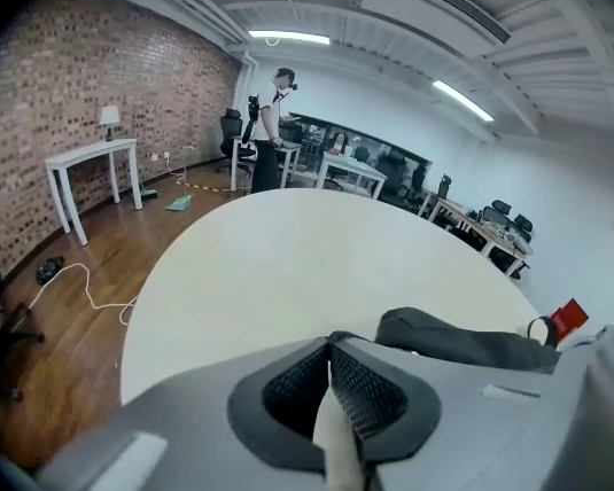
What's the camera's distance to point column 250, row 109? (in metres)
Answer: 1.593 metres
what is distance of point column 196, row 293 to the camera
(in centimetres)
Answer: 17.4 centimetres
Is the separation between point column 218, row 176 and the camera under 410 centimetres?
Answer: yep
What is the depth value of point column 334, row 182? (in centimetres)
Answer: 387.2 centimetres
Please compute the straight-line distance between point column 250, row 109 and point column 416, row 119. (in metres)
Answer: 3.497 metres
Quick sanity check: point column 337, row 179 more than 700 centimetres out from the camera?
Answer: nope
